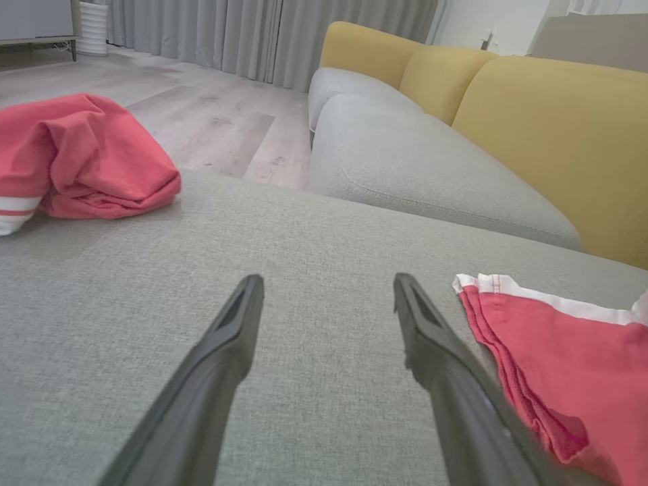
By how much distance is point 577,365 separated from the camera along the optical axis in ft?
0.729

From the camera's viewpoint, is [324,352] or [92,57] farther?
[92,57]

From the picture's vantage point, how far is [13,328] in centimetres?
17.1

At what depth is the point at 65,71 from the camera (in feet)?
6.688

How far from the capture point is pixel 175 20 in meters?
3.189

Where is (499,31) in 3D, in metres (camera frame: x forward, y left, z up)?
(1.911, -1.024, 1.234)

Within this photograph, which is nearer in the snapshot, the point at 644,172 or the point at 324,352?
the point at 324,352

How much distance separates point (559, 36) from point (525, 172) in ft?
3.054

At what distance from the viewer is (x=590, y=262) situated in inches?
17.14

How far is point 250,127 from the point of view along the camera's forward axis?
193.7cm

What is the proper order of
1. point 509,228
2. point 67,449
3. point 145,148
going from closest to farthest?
point 67,449 → point 145,148 → point 509,228

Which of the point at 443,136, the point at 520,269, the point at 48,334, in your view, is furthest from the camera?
the point at 443,136

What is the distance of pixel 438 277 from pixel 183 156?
52.14 inches

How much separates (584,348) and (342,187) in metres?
0.460

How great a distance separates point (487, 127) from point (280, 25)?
275.9 cm

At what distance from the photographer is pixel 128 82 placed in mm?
2187

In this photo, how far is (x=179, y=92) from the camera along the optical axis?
2.258 metres

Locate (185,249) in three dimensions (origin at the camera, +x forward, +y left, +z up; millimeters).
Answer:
(254, 106, -5)

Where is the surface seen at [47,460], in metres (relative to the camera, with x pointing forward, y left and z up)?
(0.128, 0.116, -0.091)

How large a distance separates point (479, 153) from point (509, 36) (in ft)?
4.328

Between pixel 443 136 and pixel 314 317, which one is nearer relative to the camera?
pixel 314 317

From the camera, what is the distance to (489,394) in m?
0.065

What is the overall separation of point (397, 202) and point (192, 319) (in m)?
0.472
